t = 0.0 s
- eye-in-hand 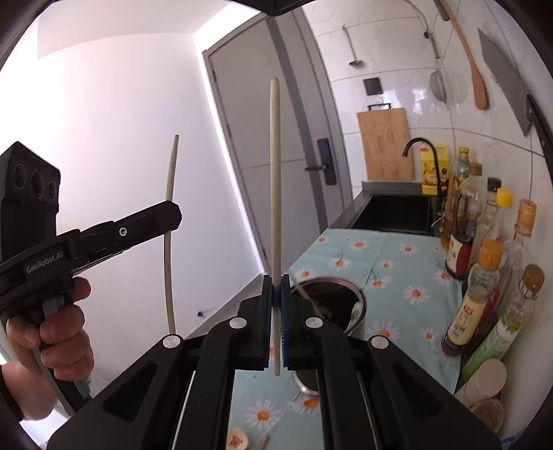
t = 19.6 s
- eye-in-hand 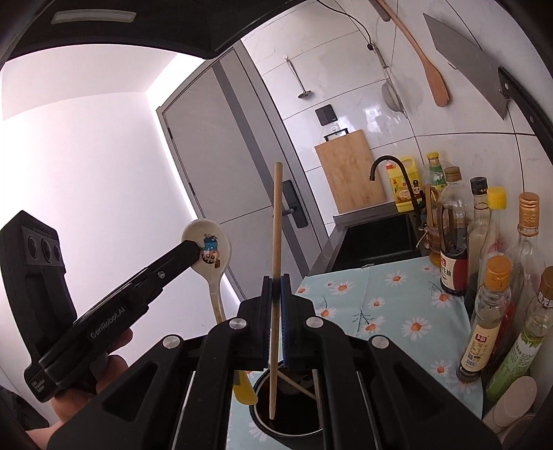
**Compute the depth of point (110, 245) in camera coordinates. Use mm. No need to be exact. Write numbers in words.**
one thousand forty millimetres

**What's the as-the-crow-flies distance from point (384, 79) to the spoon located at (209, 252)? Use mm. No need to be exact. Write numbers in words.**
one thousand forty-five millimetres

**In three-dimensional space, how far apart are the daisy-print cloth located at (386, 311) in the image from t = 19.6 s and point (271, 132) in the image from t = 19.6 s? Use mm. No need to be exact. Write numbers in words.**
one thousand twenty-eight millimetres

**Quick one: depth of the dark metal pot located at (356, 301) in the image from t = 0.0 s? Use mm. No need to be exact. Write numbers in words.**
two hundred thirty-three millimetres

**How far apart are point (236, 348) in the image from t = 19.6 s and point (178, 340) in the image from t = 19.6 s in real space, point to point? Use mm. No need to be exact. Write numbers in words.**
twenty-two millimetres

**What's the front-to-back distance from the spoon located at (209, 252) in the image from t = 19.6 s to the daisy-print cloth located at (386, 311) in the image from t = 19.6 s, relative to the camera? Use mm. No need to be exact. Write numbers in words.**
two hundred thirty-three millimetres

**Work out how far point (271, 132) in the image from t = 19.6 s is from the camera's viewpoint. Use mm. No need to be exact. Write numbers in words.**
one thousand eighty-two millimetres

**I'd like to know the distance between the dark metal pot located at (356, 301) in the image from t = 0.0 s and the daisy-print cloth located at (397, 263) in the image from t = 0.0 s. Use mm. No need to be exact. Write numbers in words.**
three hundred thirty-one millimetres

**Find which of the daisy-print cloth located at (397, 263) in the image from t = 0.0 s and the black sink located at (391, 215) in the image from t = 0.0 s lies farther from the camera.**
the black sink

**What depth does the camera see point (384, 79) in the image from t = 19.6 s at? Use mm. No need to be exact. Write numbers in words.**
six hundred ninety-three millimetres

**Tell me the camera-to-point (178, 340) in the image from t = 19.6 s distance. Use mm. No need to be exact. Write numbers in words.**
sixty-six millimetres

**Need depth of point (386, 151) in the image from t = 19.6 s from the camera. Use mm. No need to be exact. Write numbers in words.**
eight hundred forty-eight millimetres

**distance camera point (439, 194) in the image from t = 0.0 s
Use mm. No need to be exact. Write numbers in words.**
seven hundred five millimetres

